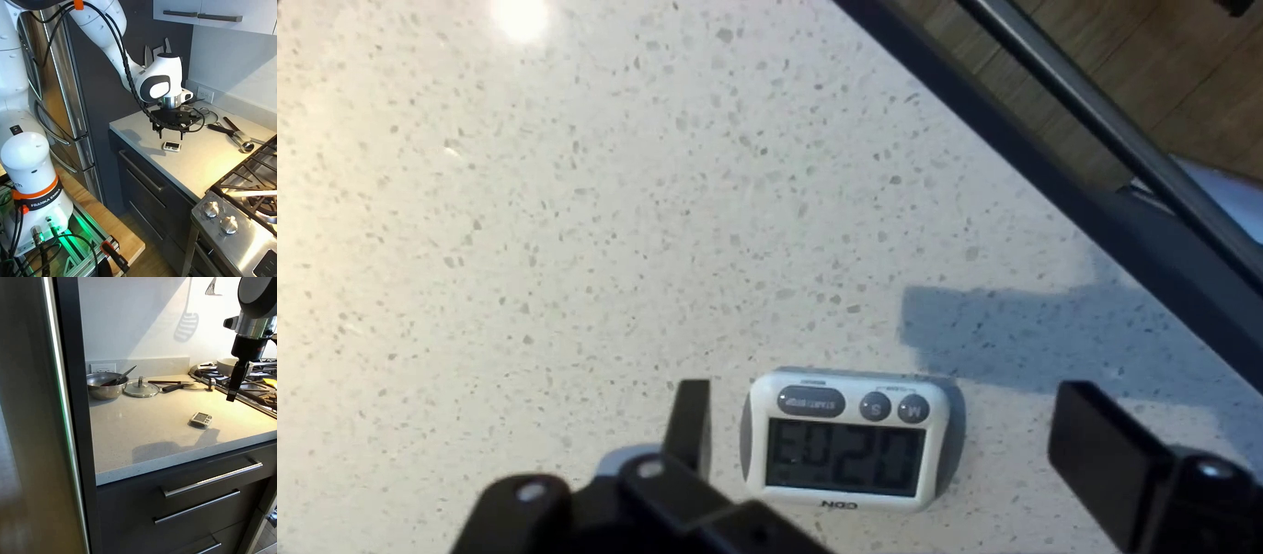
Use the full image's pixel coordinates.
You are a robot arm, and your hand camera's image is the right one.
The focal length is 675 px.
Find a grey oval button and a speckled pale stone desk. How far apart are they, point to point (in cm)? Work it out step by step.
Grey oval button: at (810, 399), depth ≈ 27.1 cm
Speckled pale stone desk: at (545, 230), depth ≈ 26.7 cm
Offset in the image plane ≈ 12.5 cm
Depth offset = 27.1 − 26.7 = 0.4 cm
Total distance = √(offset in the image plane² + depth offset²) = √(12.5² + 0.4²) = 12.5 cm
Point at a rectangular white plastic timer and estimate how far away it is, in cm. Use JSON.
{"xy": [846, 443], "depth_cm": 27.6}
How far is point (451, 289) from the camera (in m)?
0.28
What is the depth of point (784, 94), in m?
0.24
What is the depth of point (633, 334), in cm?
28.2
